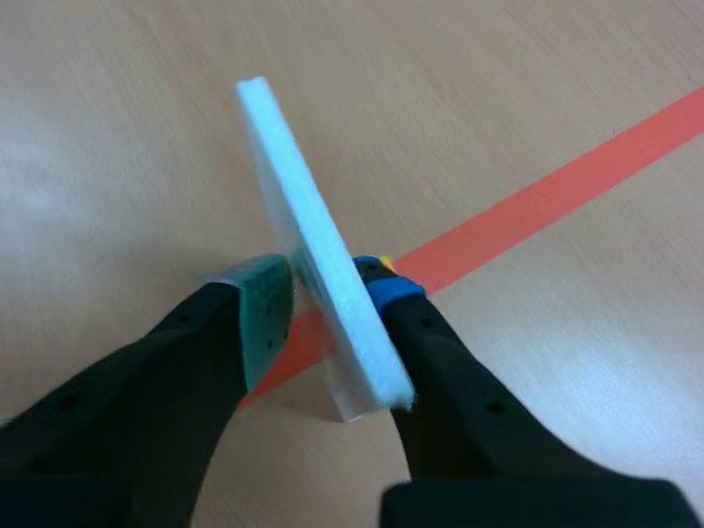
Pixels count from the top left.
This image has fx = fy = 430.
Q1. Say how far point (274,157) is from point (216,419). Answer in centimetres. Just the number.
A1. 6

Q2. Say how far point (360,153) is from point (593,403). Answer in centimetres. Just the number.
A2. 15

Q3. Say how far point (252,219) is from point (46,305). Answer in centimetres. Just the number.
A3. 9

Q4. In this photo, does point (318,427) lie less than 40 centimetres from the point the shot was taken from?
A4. yes

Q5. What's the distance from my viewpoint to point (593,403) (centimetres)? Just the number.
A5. 17

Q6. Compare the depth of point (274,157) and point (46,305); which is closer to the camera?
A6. point (274,157)

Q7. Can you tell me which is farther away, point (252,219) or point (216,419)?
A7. point (252,219)

